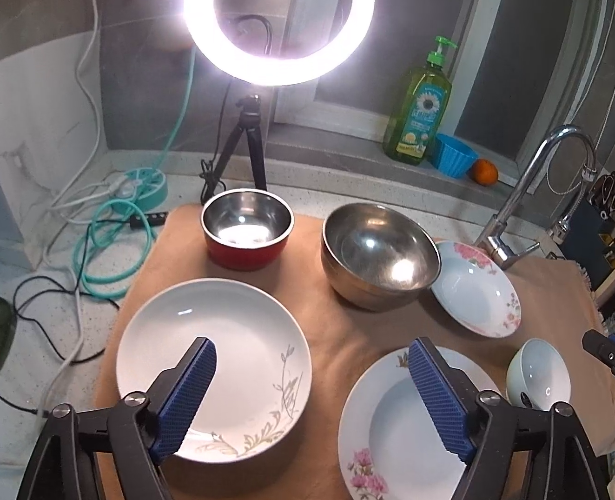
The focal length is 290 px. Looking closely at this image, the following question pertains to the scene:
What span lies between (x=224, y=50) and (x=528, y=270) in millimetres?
647

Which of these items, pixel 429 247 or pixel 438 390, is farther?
pixel 429 247

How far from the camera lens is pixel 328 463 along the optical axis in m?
0.20

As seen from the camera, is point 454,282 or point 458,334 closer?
point 458,334

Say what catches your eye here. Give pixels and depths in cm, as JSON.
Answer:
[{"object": "leaf plate", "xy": [248, 364], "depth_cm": 25.3}, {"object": "big steel bowl", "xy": [381, 256], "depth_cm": 35.7}, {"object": "red bowl", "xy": [247, 235], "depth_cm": 36.1}]

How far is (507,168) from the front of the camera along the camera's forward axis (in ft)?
2.18

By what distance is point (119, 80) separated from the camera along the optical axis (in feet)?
1.27

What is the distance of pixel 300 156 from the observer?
52.7 cm

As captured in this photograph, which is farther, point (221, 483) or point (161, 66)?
point (161, 66)

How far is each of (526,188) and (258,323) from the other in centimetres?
47.7

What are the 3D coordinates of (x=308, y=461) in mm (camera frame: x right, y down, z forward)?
(0, 182, 198)

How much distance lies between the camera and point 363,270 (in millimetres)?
339

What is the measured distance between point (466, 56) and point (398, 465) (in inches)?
28.96

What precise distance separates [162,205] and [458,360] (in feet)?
1.64

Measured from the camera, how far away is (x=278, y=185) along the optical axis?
552 millimetres

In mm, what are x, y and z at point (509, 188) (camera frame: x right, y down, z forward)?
(567, -180, 647)

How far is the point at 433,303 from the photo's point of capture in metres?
0.35

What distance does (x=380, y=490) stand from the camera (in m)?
0.17
